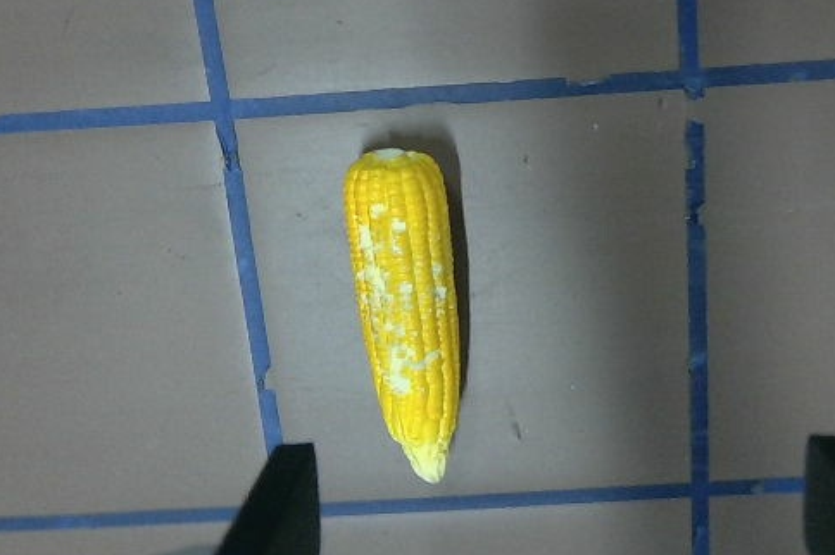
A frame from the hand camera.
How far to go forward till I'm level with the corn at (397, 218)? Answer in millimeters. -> Looking down the gripper's axis, the fingertips are behind the corn by 210 mm.
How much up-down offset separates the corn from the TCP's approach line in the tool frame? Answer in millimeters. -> The TCP, moving up or down in the tool frame to center on the corn, needs to go 13 mm up.
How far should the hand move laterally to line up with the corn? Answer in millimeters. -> Measured sideways from the fingers, the position of the corn is 58 mm to the left.
